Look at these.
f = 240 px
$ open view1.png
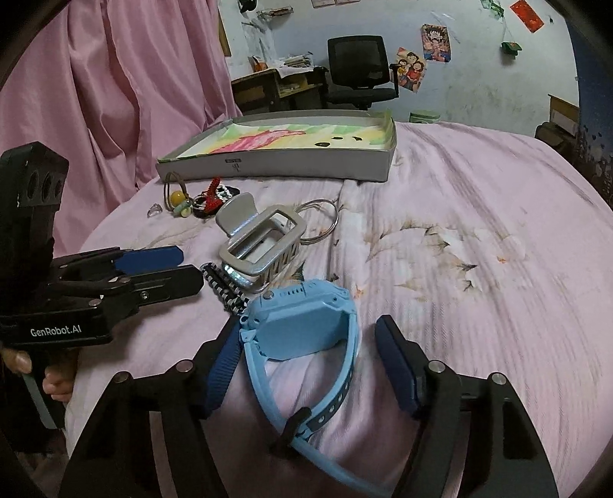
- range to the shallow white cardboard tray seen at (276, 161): 245 millimeters
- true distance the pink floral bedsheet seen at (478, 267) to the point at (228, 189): 241 millimeters
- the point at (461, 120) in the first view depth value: 1515 millimeters
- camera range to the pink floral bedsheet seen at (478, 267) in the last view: 127 millimeters
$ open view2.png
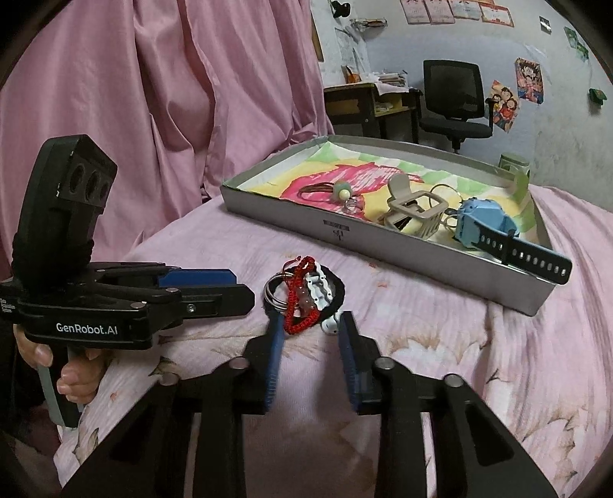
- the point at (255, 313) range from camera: 145 millimeters
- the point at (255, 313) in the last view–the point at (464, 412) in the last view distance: 127 millimeters
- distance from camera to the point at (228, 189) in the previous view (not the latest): 236 millimeters
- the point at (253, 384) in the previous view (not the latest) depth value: 81 millimeters
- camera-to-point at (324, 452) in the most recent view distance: 79 millimeters
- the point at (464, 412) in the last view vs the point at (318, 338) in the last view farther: the point at (318, 338) in the last view
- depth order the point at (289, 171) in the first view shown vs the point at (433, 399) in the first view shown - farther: the point at (289, 171) in the first view shown
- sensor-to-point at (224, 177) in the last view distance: 656 millimeters
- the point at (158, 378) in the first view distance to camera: 64 millimeters
